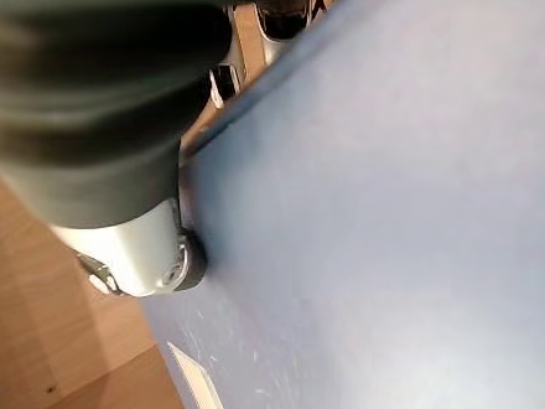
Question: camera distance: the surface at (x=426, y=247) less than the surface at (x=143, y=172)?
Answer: yes

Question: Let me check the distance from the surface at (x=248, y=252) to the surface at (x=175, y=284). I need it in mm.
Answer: I'd say 22 millimetres.

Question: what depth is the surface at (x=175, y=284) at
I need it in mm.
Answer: Close to 96 millimetres.

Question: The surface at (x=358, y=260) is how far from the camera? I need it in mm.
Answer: The camera is 65 millimetres from the surface at (x=358, y=260).

